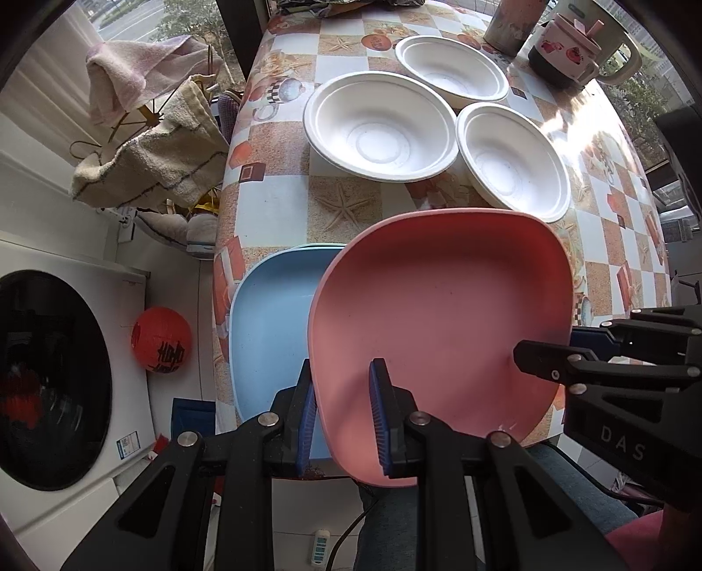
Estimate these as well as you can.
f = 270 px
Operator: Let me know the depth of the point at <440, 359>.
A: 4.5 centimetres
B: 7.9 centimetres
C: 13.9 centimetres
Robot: C
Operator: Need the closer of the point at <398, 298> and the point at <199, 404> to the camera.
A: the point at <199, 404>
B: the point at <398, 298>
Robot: B
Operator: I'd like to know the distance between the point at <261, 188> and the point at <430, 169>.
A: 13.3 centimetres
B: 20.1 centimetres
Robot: A
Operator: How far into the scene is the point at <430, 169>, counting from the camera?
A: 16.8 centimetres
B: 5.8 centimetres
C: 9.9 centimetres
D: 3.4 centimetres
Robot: A
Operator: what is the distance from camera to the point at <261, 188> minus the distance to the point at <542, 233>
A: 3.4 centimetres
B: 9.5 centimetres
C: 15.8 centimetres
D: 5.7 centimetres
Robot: B
